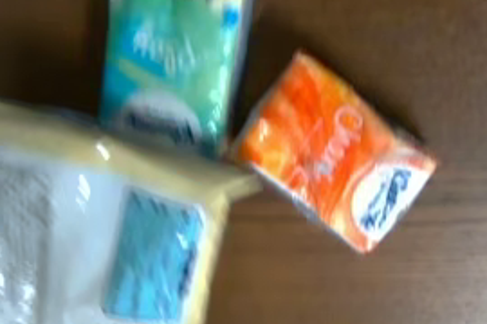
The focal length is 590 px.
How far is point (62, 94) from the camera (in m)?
0.268
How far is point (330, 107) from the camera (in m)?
0.231
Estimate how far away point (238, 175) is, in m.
0.252
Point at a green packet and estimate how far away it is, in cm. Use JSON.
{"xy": [177, 0], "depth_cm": 22.8}
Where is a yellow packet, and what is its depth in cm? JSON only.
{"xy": [89, 211], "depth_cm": 25.0}
